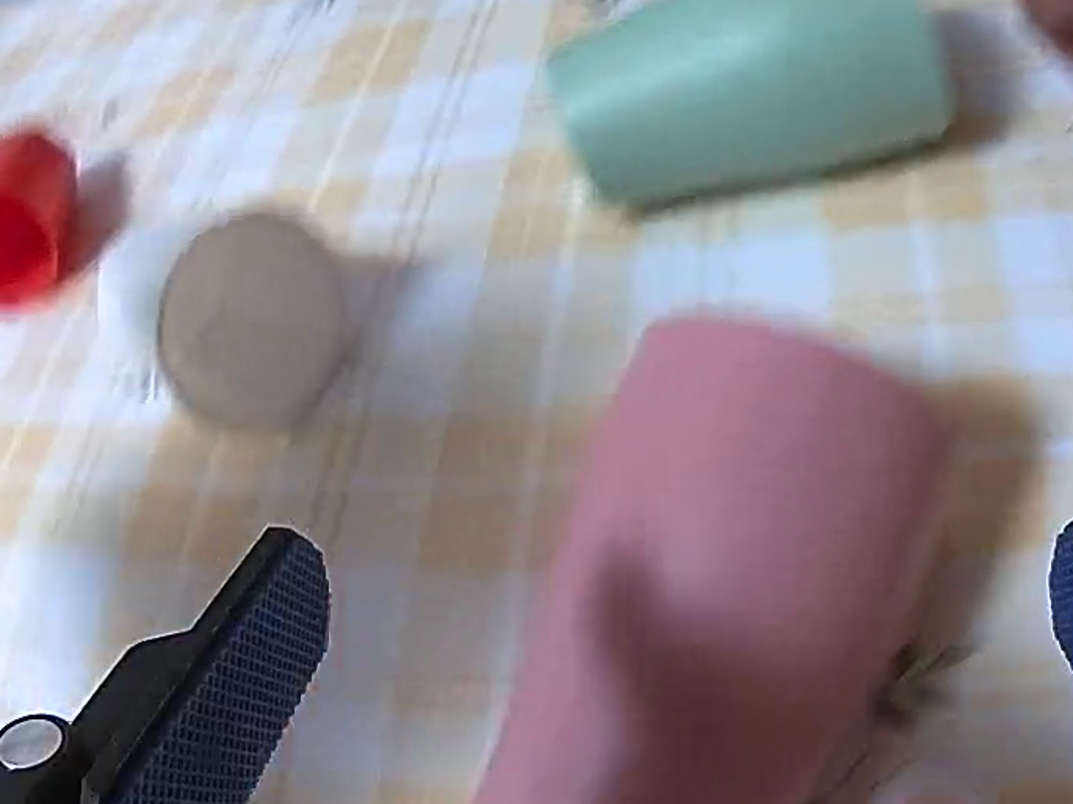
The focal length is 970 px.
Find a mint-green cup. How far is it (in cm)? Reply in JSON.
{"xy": [794, 63], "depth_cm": 25.3}
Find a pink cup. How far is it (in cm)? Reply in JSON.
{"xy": [735, 580], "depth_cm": 15.2}
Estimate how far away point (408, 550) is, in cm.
23.6
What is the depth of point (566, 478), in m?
0.24
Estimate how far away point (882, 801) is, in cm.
17.6
